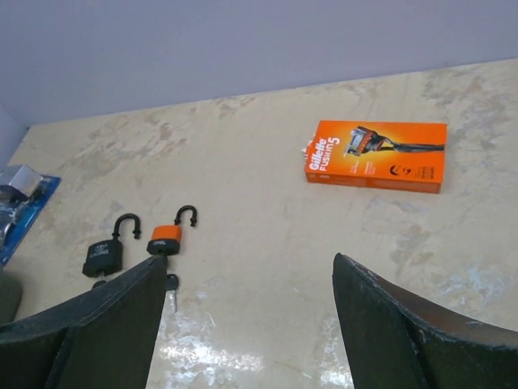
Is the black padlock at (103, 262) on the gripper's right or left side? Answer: Should be left.
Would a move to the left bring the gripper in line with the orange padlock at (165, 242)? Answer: yep
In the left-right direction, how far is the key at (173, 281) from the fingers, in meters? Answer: 0.107 meters left, roughly.
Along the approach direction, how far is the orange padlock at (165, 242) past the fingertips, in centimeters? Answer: Approximately 21.8 centimeters.
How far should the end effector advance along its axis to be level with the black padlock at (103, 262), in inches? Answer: The black padlock at (103, 262) is 8.0 inches ahead.
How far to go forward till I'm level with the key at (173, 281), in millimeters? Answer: The key at (173, 281): 167 millimeters.
